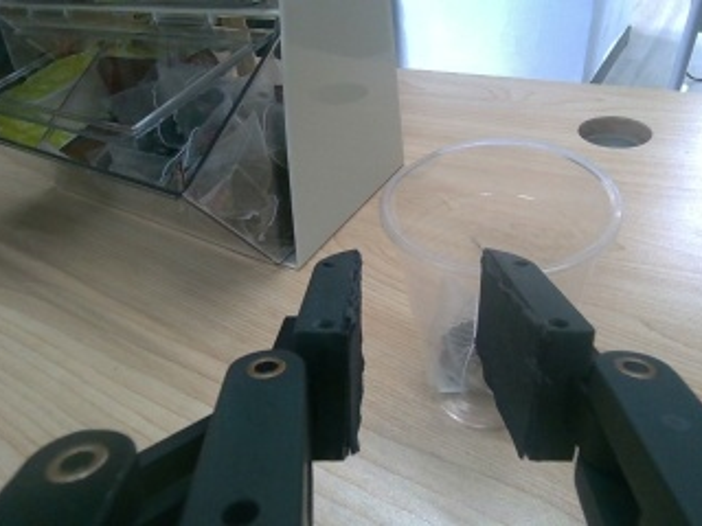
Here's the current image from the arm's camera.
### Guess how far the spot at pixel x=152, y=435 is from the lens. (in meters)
Around 0.208 m.

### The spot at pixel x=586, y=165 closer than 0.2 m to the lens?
yes

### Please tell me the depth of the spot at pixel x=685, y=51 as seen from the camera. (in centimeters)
It's 141.8 cm away.

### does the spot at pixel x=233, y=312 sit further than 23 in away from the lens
no

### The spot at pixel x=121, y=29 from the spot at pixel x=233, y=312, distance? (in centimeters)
About 21.4 cm.

